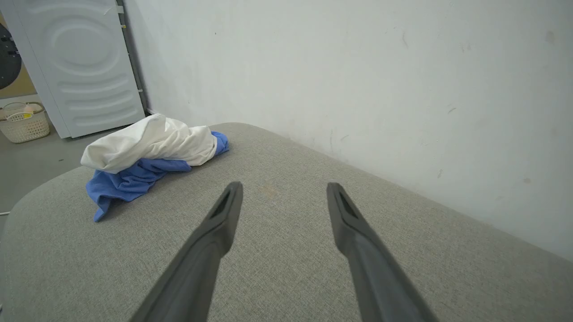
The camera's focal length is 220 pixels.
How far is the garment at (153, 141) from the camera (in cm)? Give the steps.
Physical size ≈ 18.5 cm
Edge pixels: (86, 148), (215, 136)
Apparent size = √((215 − 86)² + (148 − 136)²) = 130 px
Distance = focal length × physical size / apparent size = 220 × 18.5 / 130 = 31.3 cm
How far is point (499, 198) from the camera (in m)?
0.377
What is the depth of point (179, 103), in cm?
118.6
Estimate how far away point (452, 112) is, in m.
0.384
